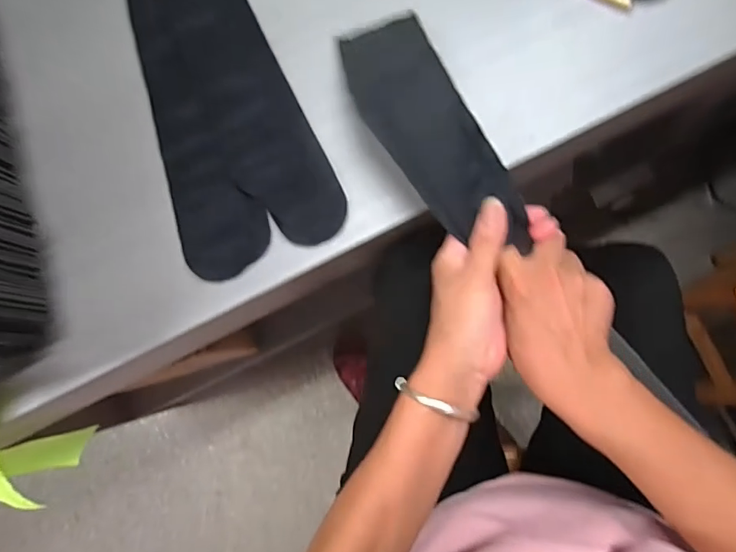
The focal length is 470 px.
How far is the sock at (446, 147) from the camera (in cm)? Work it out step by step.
Edge pixels: (385, 21), (523, 254)
Actual size ≈ 21.4 cm
Size in the image = √((523 − 385)² + (254 − 21)²) = 271 px
Distance = focal length × actual size ÷ size in the image = 470 × 21.4 ÷ 271 = 37.1 cm
